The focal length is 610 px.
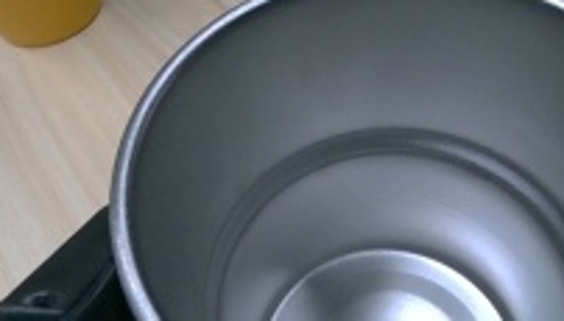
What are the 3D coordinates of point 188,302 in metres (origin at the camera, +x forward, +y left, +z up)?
(0.082, 0.012, -0.019)

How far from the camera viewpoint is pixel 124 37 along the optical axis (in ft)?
1.12

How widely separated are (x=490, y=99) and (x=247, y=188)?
1.60 inches

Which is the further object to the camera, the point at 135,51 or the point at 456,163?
the point at 135,51

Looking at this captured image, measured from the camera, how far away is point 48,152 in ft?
0.98

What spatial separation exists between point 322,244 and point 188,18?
9.66 inches

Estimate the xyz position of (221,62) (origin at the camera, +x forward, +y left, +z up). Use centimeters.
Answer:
(8.2, 0.8, 1.3)

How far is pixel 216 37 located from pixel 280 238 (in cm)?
4.9

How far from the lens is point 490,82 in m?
0.09

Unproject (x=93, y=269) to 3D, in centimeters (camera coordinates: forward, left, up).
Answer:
(7.0, 2.1, -1.2)

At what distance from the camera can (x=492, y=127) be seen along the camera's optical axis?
3.71 inches

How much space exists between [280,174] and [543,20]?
0.157 ft

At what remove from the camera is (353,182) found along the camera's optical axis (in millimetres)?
115

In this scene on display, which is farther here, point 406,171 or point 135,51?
point 135,51

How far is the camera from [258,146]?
0.10 m

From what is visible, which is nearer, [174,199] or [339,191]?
[174,199]

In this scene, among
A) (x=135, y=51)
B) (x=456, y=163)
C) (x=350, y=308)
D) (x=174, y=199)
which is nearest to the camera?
(x=174, y=199)

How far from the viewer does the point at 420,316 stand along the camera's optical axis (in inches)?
4.85

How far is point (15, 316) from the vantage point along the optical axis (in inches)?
2.47

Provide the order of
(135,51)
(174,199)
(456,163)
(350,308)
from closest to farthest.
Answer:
(174,199) < (456,163) < (350,308) < (135,51)

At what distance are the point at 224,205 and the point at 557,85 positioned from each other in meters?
0.05

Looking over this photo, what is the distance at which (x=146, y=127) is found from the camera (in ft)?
0.24
